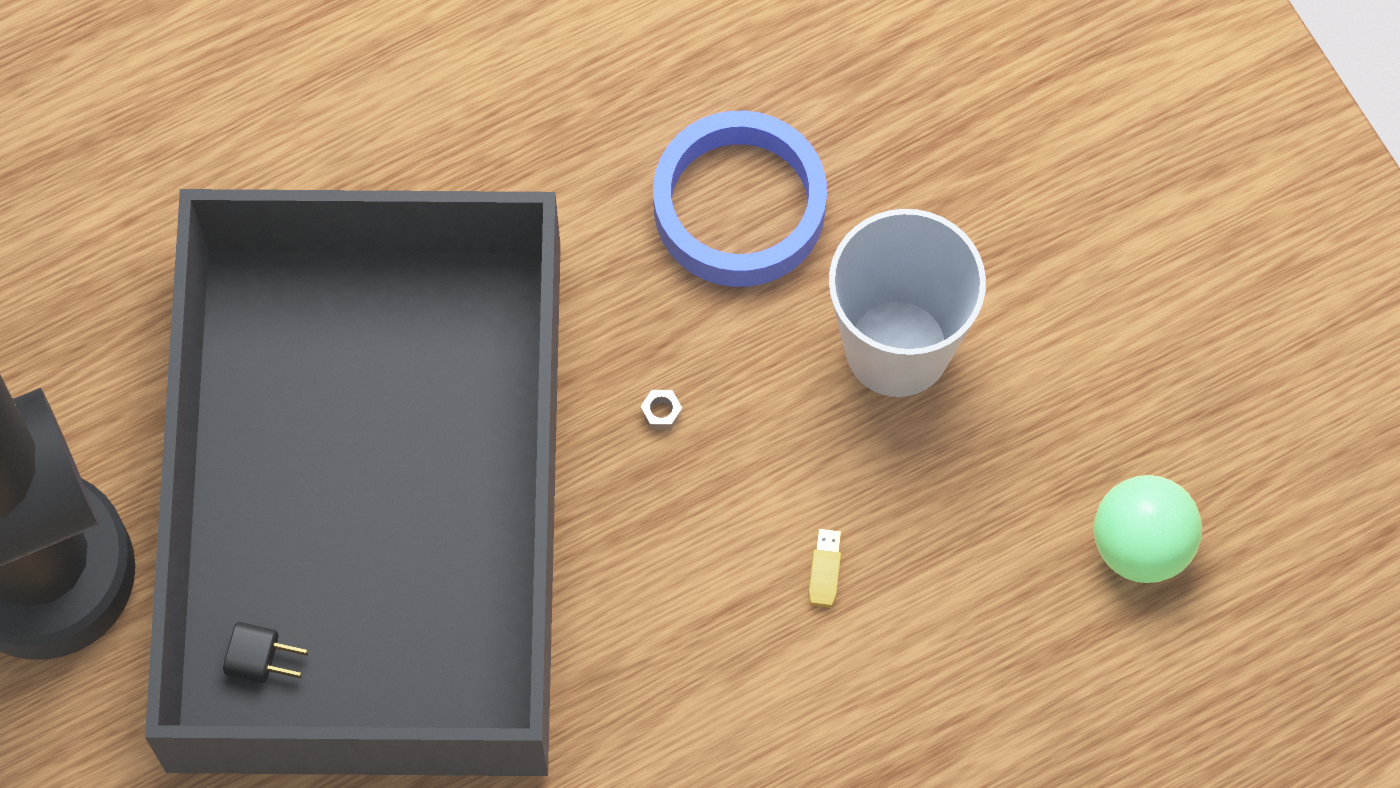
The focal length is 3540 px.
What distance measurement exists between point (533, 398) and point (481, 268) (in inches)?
3.21

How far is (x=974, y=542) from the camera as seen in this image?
1894mm

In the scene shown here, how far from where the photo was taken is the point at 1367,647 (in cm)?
187.4

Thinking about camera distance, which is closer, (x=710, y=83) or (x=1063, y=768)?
(x=1063, y=768)

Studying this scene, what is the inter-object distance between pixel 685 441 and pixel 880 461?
0.348 ft

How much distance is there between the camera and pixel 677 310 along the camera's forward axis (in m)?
1.939

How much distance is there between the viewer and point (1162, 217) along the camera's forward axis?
1958mm

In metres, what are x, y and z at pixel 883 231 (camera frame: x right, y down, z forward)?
(0.097, -0.086, 1.864)

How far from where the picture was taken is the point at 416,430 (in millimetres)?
1912

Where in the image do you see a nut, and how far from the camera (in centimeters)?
[661, 398], 191.5 centimeters

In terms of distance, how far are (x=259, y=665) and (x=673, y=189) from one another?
0.352 meters

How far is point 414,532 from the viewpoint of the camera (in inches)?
74.52

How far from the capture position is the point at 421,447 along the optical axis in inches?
75.16

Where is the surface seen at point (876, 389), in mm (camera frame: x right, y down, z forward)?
(96, -2, 1917)

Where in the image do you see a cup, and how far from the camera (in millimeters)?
[904,298], 1933 millimeters

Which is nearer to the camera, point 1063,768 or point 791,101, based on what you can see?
point 1063,768

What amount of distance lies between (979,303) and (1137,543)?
0.150 metres

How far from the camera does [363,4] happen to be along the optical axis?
2.003 metres
